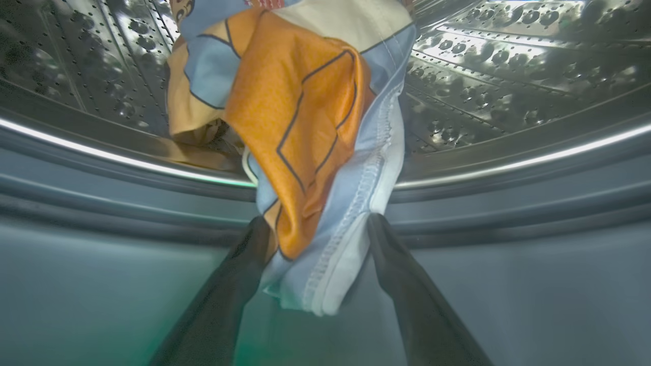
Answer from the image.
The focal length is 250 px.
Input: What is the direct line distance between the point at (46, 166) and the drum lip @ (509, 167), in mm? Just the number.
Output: 187
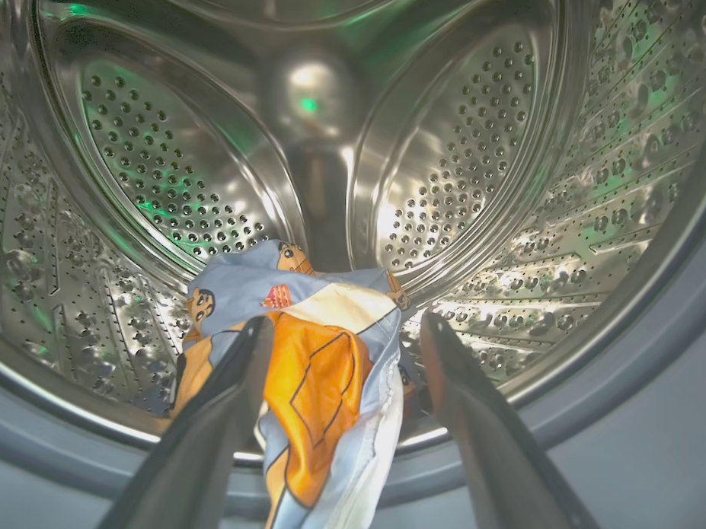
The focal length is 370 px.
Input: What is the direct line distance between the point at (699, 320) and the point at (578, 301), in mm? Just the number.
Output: 189
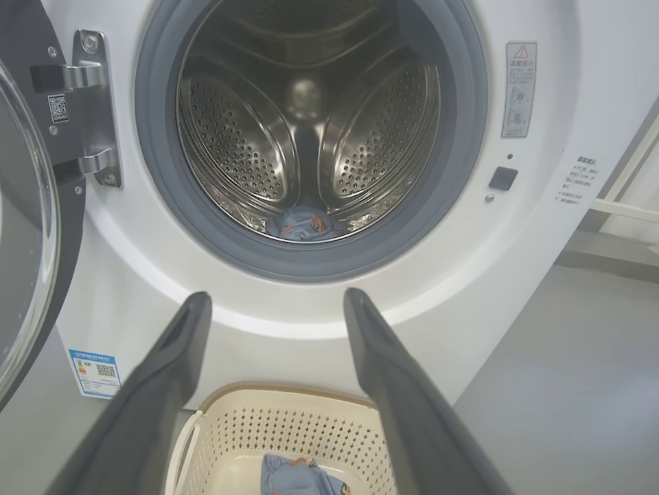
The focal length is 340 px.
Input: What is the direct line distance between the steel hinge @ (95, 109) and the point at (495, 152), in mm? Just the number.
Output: 384
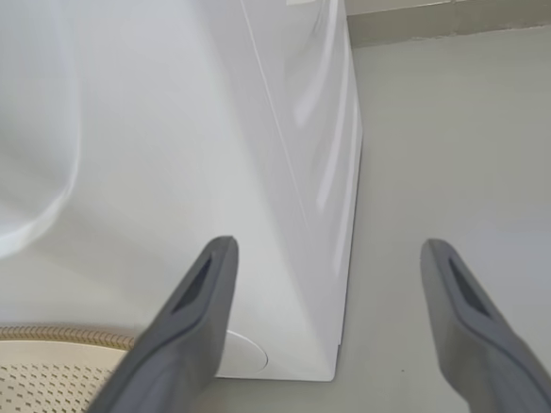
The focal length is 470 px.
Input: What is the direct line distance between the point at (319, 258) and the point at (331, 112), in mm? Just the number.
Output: 161
